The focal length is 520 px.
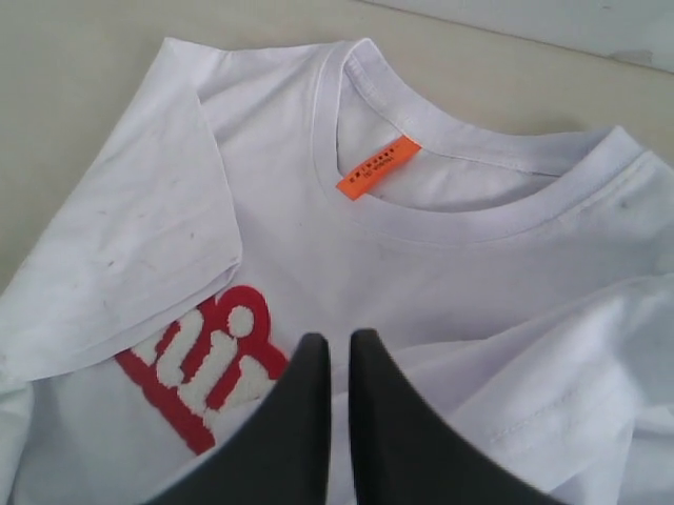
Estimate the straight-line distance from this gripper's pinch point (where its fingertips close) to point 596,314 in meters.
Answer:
0.10

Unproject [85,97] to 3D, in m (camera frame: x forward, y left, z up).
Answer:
(0.441, 0.210, 0.112)

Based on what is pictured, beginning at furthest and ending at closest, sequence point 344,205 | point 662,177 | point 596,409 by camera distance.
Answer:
point 344,205, point 662,177, point 596,409

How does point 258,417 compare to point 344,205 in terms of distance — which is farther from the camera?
point 344,205

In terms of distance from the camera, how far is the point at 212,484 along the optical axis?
6.2 centimetres

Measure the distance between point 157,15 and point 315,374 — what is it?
43.9 cm

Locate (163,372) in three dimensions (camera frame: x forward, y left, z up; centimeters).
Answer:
(29.7, 9.8, -8.1)

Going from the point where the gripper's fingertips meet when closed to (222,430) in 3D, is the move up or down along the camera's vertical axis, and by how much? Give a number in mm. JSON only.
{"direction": "down", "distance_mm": 70}

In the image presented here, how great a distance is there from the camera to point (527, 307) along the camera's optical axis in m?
0.23

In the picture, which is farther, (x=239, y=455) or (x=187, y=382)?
(x=187, y=382)

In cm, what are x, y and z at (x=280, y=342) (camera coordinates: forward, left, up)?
(27.6, 2.9, -5.9)

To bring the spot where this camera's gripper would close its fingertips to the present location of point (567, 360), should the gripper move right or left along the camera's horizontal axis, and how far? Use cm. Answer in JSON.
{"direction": "right", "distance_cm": 7.4}

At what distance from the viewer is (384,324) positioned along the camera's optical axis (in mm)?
258

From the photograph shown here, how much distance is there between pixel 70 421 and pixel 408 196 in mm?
235

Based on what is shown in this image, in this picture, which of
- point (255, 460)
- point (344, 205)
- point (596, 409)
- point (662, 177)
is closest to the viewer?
point (255, 460)

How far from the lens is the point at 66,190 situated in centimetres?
40.0

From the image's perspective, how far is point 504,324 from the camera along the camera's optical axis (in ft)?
0.77

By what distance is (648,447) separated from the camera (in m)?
0.20

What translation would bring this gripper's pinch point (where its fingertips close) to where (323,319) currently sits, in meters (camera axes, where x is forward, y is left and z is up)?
(0.151, 0.005, -0.015)

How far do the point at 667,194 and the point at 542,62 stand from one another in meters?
0.10

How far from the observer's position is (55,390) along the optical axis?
31.7cm

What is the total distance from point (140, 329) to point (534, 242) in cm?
22.7

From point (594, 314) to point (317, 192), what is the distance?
0.17 meters

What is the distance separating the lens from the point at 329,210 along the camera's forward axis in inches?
11.62

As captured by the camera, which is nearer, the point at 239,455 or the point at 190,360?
the point at 239,455

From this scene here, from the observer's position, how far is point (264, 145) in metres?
0.34

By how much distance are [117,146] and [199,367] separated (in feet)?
0.58
